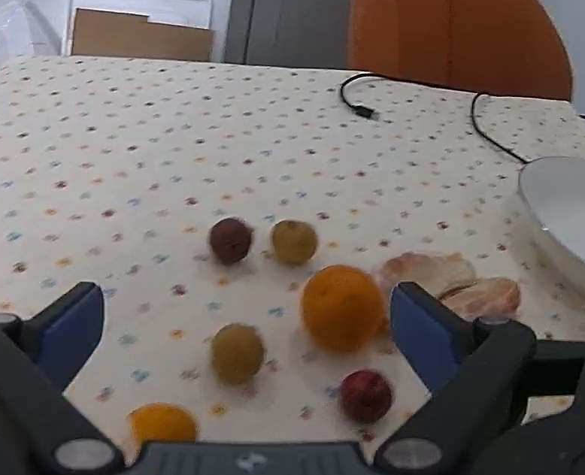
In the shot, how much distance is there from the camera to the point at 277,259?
335mm

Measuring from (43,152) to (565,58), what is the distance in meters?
0.84

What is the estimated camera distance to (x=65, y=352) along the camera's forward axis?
0.378 ft

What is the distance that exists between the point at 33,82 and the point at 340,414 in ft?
1.36

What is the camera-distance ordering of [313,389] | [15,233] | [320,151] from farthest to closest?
[320,151] > [15,233] > [313,389]

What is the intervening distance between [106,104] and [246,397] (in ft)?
1.05

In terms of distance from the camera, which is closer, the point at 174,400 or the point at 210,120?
the point at 174,400

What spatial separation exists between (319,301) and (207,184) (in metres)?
0.15

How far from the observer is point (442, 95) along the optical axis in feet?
2.08

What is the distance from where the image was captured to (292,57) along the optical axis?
71.42 inches

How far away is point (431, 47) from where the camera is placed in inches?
30.48

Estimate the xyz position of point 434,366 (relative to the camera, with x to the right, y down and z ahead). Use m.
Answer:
(0.031, 0.029, 0.119)

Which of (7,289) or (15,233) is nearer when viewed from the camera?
(7,289)

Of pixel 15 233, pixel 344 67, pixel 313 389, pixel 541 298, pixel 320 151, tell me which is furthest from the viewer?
pixel 344 67

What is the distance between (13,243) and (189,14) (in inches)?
60.66

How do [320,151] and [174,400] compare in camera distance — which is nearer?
[174,400]

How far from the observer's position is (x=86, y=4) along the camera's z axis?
157.4 cm

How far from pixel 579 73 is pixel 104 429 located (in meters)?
1.52

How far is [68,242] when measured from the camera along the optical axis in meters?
0.31

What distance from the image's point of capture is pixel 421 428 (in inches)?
2.79

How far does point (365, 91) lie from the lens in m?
0.59

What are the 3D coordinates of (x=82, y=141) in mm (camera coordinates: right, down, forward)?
(-162, -72, 407)

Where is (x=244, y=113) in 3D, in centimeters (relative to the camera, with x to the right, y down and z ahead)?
(-4.4, -11.2, 49.6)
